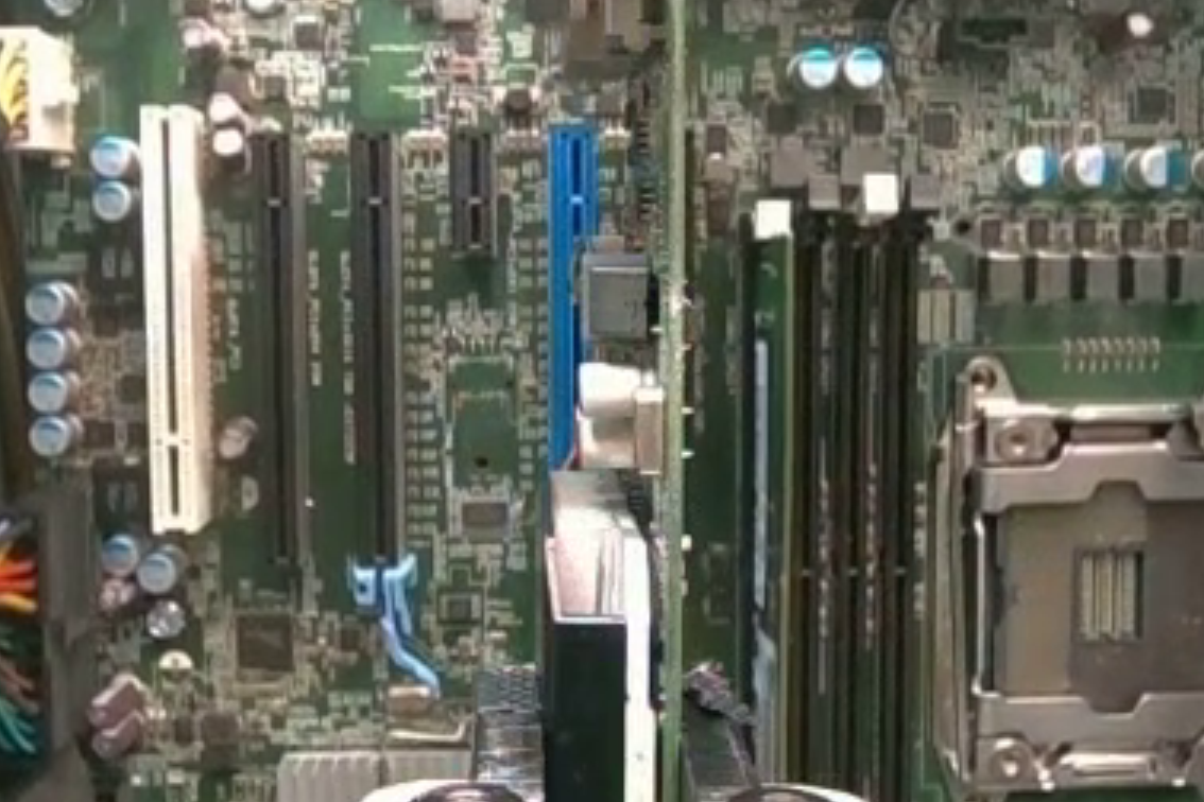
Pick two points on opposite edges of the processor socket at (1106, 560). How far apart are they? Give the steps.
Actual size ≈ 8.4 cm
Edges: (1106, 405), (1106, 787)
Size in pixels = 787 − 405 = 382 px
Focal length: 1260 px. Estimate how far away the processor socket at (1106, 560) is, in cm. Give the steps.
Depth = focal length × actual size ÷ size in pixels = 1260 × 8.4 ÷ 382 = 27.7 cm
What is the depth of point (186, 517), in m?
0.251
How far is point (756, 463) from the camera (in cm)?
25.7
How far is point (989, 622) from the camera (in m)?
0.268
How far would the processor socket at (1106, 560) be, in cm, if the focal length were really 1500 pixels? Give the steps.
Depth = focal length × actual size ÷ size in pixels = 1500 × 8.4 ÷ 382 = 33.0 cm
